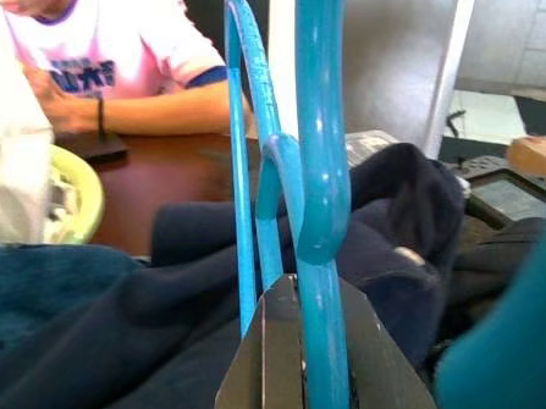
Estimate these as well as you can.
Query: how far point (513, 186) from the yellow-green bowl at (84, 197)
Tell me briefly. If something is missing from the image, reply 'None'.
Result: Looks like 427 millimeters.
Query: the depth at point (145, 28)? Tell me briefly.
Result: Roughly 776 millimeters.
